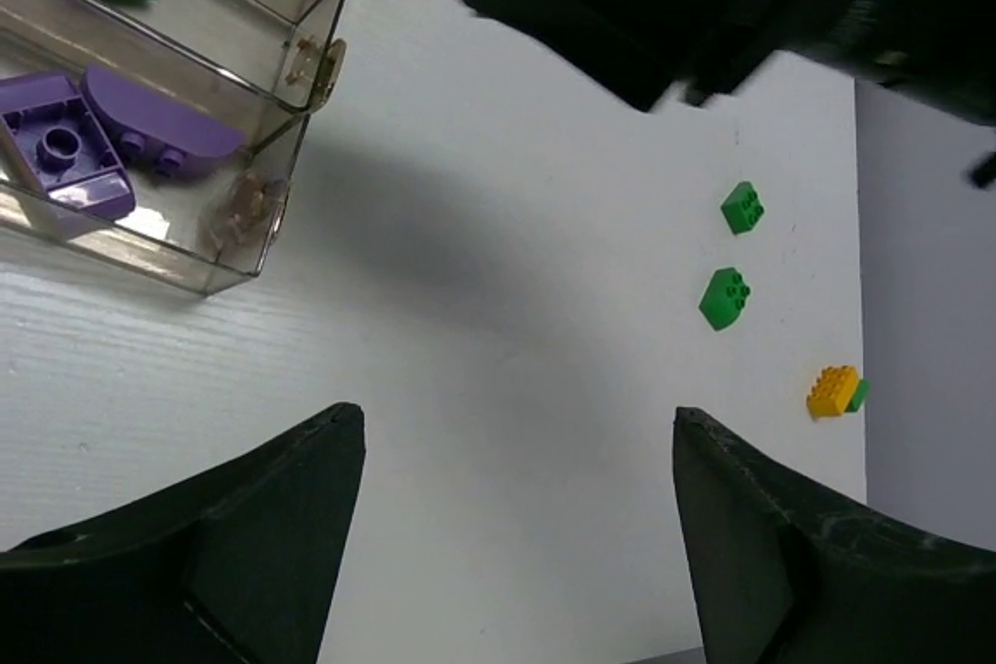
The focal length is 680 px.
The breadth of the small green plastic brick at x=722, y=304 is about 4 cm.
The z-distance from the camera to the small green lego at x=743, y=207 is 63 cm.
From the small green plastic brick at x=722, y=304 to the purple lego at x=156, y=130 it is 45 cm.
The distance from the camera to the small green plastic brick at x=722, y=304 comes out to 59 cm.
